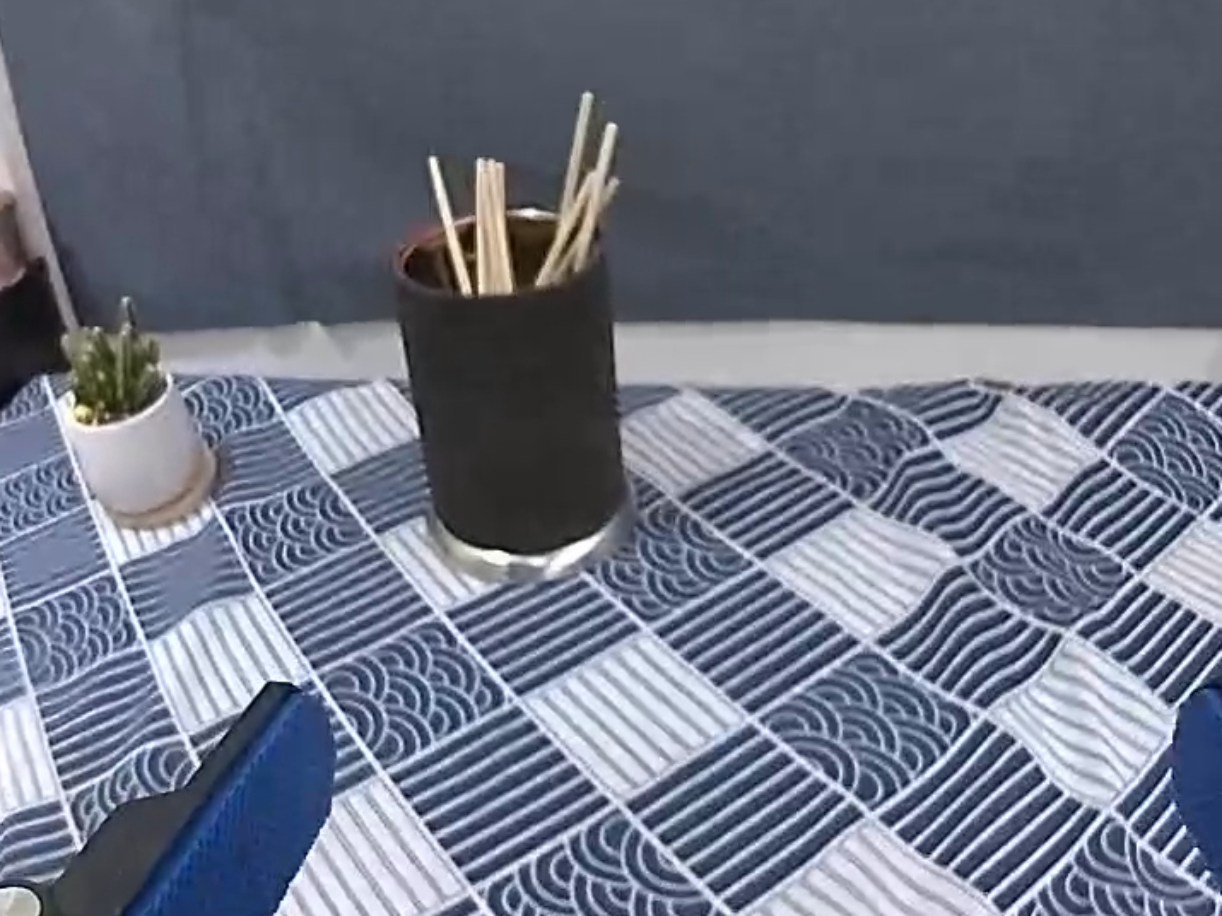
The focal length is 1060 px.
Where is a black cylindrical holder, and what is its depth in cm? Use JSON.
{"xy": [511, 422], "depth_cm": 48.9}
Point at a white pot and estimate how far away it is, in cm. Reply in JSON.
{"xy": [135, 438], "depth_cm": 52.8}
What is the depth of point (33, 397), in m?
0.674
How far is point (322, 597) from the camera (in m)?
0.517
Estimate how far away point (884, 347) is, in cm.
73.3
